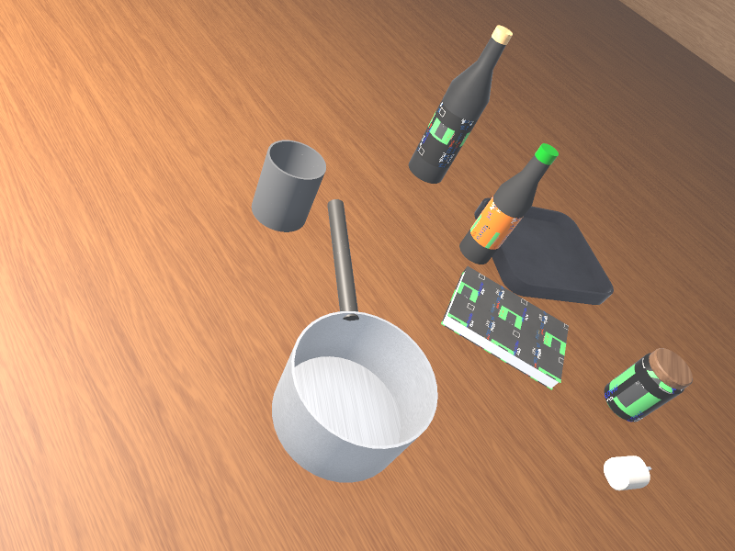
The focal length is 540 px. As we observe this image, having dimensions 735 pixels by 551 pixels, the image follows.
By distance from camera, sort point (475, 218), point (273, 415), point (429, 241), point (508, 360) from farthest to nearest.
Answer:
1. point (475, 218)
2. point (429, 241)
3. point (508, 360)
4. point (273, 415)

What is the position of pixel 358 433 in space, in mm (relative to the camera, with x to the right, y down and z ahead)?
(-10, 188, 637)

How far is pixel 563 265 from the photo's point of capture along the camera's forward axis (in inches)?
41.05

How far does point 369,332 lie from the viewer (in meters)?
0.662

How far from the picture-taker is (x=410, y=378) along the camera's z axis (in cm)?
65.6

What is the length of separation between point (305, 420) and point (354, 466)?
7.5 cm

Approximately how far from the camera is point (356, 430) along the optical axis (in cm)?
63.9

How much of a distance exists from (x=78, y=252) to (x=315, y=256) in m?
0.315

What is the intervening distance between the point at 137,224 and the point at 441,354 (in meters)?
0.459

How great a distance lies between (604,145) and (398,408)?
47.38 inches

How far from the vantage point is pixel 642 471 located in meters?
0.718

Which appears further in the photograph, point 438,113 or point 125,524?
point 438,113

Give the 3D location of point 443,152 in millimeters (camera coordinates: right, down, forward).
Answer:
(143, -232, 1014)

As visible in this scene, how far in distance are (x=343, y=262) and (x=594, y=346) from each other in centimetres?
50.7

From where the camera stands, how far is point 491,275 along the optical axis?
94.4 cm

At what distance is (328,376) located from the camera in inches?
26.52

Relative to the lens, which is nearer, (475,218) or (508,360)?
(508,360)

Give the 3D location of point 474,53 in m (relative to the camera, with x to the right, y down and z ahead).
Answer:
(0.328, -0.680, 1.644)

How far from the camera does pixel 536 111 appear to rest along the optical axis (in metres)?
1.521

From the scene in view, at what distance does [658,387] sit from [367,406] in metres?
0.423

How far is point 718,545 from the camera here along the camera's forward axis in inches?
28.88

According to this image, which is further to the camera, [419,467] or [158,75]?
[158,75]

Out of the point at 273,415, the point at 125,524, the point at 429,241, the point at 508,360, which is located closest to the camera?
the point at 125,524
